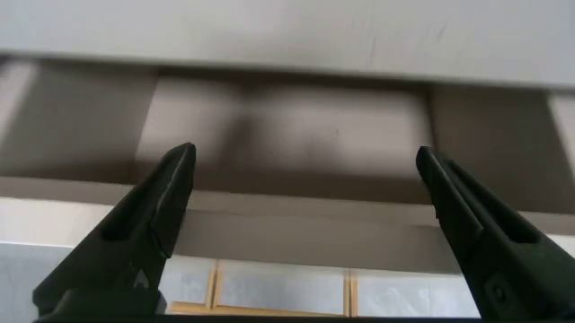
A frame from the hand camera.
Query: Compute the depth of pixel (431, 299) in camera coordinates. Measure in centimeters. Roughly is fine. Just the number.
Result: 58
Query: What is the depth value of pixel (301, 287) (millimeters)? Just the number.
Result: 586
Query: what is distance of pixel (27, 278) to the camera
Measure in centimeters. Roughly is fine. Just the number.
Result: 60
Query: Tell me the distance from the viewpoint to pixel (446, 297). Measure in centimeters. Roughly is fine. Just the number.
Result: 58
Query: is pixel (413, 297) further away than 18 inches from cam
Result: yes
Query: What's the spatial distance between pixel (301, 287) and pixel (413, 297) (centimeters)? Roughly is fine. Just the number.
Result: 22
